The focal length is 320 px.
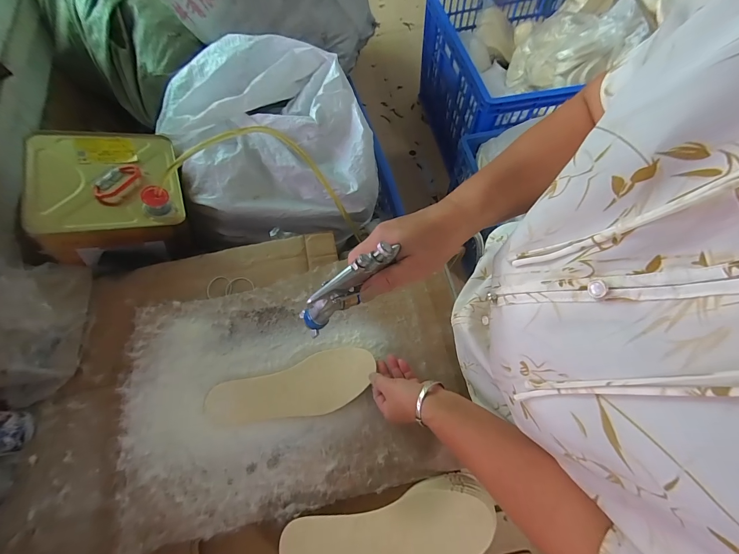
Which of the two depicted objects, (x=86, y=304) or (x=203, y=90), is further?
(x=203, y=90)

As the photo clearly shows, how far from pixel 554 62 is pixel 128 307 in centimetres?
157.2

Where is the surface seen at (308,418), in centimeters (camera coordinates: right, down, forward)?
(-9.4, 22.0, 49.3)

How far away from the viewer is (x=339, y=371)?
0.518m

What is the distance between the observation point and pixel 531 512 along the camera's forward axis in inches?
11.23

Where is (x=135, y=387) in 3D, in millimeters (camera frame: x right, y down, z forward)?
(-373, 176, 506)

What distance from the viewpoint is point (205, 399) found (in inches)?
19.74

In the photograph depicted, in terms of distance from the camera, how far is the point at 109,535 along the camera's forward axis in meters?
0.443

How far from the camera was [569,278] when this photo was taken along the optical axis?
23.1cm

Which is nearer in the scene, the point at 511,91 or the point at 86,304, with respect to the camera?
the point at 86,304

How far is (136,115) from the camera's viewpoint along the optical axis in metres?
0.885

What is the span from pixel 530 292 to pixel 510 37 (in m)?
1.767

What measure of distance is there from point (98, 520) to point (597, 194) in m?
0.729

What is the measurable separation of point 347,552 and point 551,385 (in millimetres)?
354

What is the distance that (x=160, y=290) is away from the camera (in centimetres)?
60.5

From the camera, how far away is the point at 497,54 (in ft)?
4.768

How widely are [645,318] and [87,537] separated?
726mm

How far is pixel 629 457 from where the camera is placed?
0.580 ft

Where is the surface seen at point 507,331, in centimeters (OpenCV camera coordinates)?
(11.7, 4.6, 27.0)

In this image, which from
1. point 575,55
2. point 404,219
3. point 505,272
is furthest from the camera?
point 575,55

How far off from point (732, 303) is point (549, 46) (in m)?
1.479

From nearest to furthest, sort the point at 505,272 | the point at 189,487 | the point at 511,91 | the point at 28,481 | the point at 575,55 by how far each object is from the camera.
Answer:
the point at 505,272 < the point at 189,487 < the point at 28,481 < the point at 575,55 < the point at 511,91

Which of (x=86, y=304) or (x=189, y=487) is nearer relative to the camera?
(x=189, y=487)
